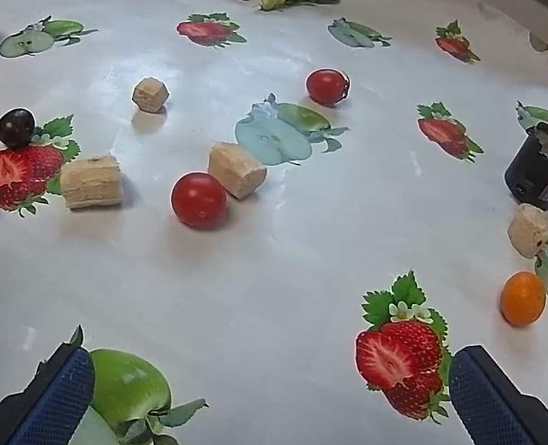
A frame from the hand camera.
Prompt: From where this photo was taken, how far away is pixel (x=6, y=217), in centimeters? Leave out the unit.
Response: 23.0

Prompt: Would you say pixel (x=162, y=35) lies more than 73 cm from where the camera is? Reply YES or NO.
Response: NO.

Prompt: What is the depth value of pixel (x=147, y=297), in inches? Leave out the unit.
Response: 8.8

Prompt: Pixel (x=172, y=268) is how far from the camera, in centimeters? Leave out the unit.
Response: 23.8

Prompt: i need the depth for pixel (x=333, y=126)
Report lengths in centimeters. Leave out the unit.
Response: 36.2

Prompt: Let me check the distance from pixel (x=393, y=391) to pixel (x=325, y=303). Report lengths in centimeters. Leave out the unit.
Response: 6.3

